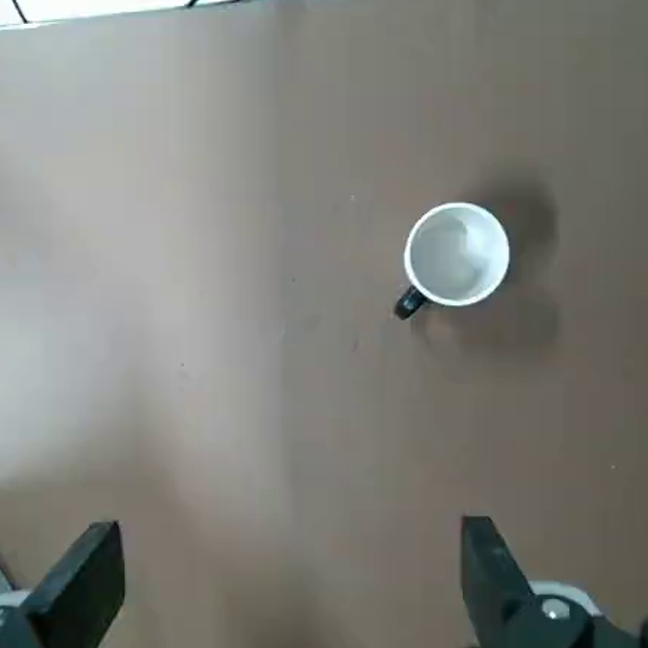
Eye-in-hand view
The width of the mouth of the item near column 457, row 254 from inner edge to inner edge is 8.9 cm.
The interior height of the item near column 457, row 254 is 7.9 cm.
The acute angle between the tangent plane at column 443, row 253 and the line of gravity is 82°.
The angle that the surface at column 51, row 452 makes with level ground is 0°.
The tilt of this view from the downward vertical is 5°.
